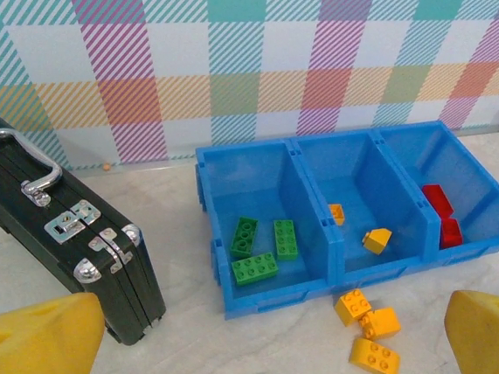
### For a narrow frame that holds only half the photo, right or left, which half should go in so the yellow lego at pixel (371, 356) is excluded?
Left.

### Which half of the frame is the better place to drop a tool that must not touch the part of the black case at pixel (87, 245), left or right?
Right.

